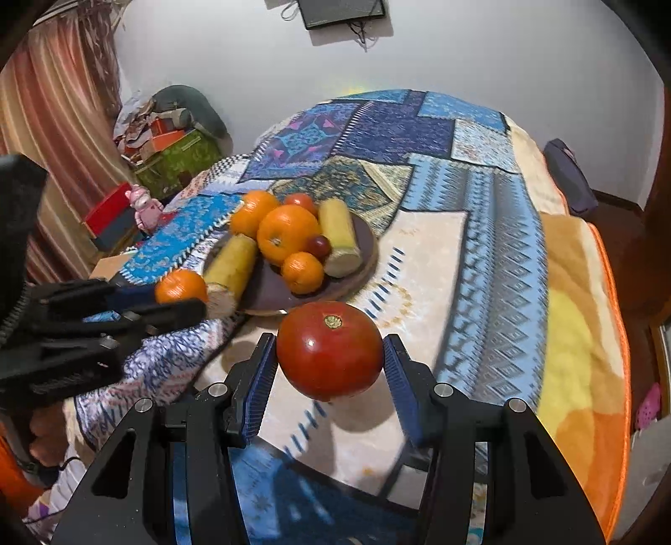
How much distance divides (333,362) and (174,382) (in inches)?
6.89

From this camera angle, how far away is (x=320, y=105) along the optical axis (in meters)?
0.541

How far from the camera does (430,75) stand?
903mm

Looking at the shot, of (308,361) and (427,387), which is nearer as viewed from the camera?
(427,387)

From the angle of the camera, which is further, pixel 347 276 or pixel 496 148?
pixel 496 148

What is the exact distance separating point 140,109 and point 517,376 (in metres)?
2.194

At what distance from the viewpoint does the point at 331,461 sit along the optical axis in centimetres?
13.7

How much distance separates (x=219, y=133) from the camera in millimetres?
1366

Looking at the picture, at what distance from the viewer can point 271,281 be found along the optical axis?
260 mm

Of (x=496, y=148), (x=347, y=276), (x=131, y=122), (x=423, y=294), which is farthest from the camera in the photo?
(x=131, y=122)

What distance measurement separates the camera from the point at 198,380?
0.188 meters

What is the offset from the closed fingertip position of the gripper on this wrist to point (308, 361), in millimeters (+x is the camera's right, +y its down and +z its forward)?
(-9, -4, -31)

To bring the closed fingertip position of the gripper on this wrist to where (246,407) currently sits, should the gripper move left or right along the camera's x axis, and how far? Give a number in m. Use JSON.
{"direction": "left", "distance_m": 0.026}

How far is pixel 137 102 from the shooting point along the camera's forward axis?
117.5cm

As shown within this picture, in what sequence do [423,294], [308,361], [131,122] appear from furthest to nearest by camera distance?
[131,122] → [423,294] → [308,361]

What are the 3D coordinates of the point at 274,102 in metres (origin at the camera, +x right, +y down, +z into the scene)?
(-0.304, -1.006, 1.218)

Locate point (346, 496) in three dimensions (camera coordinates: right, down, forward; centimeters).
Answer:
(1.1, 13.5, 11.8)

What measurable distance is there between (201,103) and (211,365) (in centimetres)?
162.8

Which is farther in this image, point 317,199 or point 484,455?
point 317,199

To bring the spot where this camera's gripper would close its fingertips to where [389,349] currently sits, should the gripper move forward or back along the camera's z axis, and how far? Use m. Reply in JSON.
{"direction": "back", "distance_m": 0.026}

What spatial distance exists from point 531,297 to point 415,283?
10.6 cm

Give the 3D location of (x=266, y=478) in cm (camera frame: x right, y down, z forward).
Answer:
(-4.1, 13.4, 13.1)

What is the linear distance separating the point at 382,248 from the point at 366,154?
0.223 meters

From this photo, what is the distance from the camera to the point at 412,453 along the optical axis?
13.1cm

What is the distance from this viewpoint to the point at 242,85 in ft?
3.781

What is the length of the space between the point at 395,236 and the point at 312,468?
23.1 centimetres

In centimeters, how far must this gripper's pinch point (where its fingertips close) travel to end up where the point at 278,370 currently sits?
8.4
